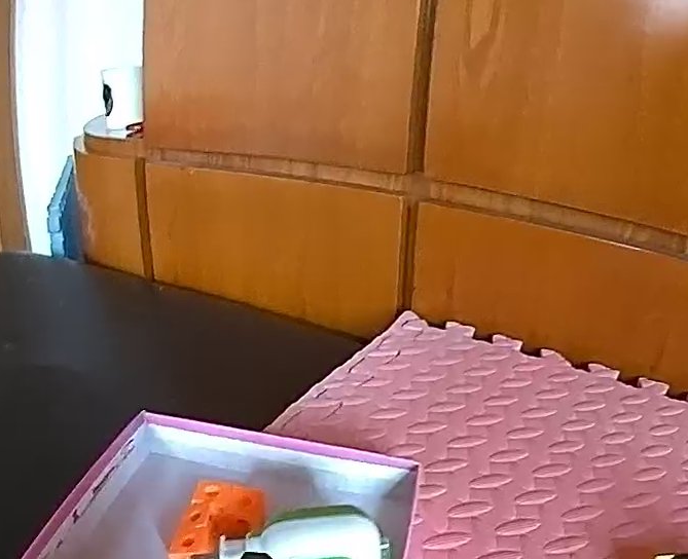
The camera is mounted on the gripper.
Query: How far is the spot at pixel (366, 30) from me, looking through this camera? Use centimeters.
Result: 56.1 cm
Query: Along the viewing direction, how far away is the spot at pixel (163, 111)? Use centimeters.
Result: 73.7 cm
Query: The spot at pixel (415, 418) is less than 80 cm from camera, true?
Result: yes
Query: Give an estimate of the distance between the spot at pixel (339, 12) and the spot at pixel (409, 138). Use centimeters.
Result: 14.3 cm
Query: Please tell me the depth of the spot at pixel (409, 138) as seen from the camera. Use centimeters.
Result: 57.2 cm
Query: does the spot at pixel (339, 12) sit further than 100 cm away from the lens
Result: no
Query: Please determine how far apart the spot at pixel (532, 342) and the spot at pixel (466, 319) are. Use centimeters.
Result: 6.7 cm
